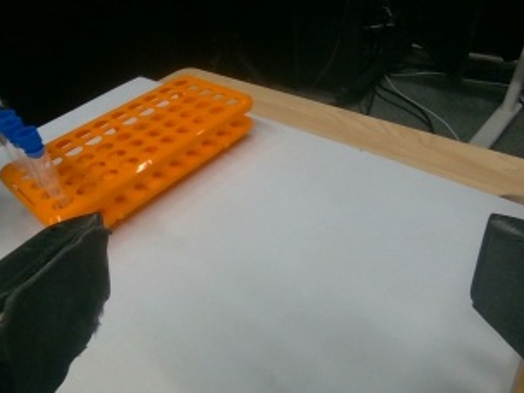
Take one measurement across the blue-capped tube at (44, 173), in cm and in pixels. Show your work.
Real span ≈ 6.8 cm
Opposite edges: (22, 128), (61, 207)
Span in the image = √((61 − 22)² + (207 − 128)²) = 88 px
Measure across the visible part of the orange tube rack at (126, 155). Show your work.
Real span ≈ 23.9 cm
Opposite edges: (31, 209), (249, 98)
Span in the image = √((249 − 31)² + (209 − 98)²) = 245 px
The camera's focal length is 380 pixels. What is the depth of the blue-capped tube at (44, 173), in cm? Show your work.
Depth = focal length × real span ÷ span in the image = 380 × 6.8 ÷ 88 = 29.4 cm
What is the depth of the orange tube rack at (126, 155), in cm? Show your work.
Depth = focal length × real span ÷ span in the image = 380 × 23.9 ÷ 245 = 37.1 cm
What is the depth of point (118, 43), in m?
1.24
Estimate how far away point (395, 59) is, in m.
1.86
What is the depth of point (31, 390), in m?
0.06
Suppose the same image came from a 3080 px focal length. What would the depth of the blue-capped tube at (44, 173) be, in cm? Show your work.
Depth = focal length × real span ÷ span in the image = 3080 × 6.8 ÷ 88 = 238.0 cm
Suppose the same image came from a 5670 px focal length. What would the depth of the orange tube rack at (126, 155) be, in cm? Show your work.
Depth = focal length × real span ÷ span in the image = 5670 × 23.9 ÷ 245 = 553.1 cm
